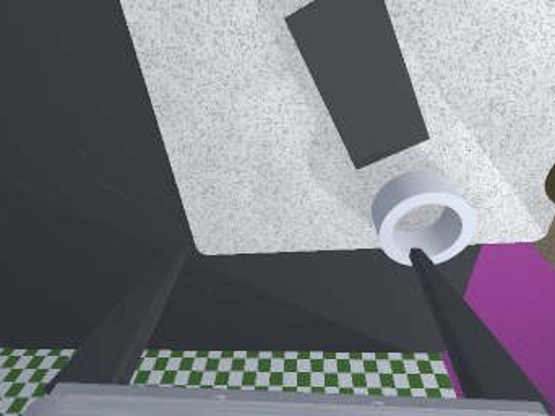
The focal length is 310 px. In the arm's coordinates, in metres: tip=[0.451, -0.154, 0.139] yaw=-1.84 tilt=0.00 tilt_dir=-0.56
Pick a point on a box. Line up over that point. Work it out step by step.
Box: at (359, 69)
Spot straight below the gripper: (302, 96)
Gap right in the image ~ 0.052 m
Gap up in the image ~ 0.033 m
Image right, in the arm's axes = (cos(yaw), sin(yaw)) = (cos(-1.84), sin(-1.84)) = (-0.266, -0.964)
Image up, in the arm's axes = (-sin(yaw), cos(yaw)) = (0.964, -0.266)
Move = gap right * image right + gap up * image up = 0.052 * (-0.266, -0.964) + 0.033 * (0.964, -0.266) = (0.018, -0.059) m
Target = tip + move = (0.451, -0.154) + (0.018, -0.059) = (0.469, -0.213) m
Distance to move = sqrt(0.018**2 + (-0.059)**2) = 0.062 m
Lined up to begin with (within 0.02 m)? 0.062 >= 0.02, so no
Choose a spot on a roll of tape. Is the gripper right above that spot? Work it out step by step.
Roll of tape: at (429, 238)
Spot straight below the gripper: (302, 96)
Gap right in the image ~ 0.162 m
Gap up in the image ~ -0.168 m
Image right, in the arm's axes = (cos(yaw), sin(yaw)) = (cos(-1.84), sin(-1.84)) = (-0.266, -0.964)
Image up, in the arm's axes = (-sin(yaw), cos(yaw)) = (0.964, -0.266)
Move = gap right * image right + gap up * image up = 0.162 * (-0.266, -0.964) + (-0.168) * (0.964, -0.266) = (-0.205, -0.111) m
Target = tip + move = (0.451, -0.154) + (-0.205, -0.111) = (0.246, -0.265) m
Distance to move = sqrt((-0.205)**2 + (-0.111)**2) = 0.233 m
Lined up (within 0.02 m)? 0.233 >= 0.02, so no
